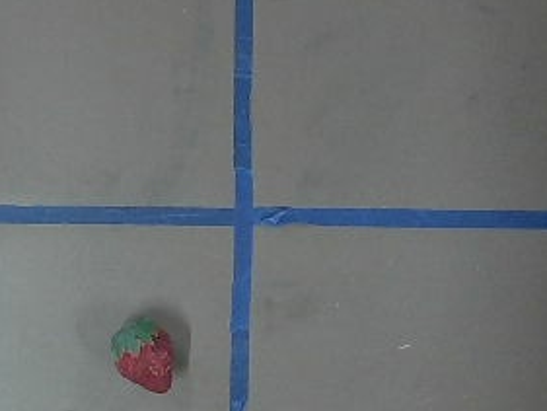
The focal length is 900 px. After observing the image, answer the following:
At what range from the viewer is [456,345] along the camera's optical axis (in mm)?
513

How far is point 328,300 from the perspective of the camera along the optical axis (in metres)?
0.503

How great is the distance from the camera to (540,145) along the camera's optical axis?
50.9 cm

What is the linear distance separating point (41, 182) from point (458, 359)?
244mm

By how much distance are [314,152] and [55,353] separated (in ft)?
0.583

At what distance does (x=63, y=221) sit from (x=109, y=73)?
84 mm

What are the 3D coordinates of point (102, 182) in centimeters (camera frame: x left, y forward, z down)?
(9.2, 48.2, -1.2)

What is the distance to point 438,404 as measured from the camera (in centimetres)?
51.5

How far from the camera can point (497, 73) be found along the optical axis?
1.650 feet

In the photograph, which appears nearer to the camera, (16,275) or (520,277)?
(16,275)

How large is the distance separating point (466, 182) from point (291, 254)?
101mm

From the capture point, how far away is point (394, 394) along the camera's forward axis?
0.511m

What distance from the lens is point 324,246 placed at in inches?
19.67

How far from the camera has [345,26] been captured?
49.1 centimetres

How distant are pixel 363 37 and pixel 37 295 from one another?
224mm

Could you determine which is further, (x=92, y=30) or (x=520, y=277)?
(x=520, y=277)

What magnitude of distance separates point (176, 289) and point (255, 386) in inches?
2.69

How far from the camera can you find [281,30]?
487 millimetres

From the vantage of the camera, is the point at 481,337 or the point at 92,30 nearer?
the point at 92,30

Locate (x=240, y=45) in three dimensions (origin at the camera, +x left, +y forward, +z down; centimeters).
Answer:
(1.8, 48.5, -8.6)

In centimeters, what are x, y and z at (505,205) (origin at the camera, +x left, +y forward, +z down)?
(-12.3, 51.0, -0.1)
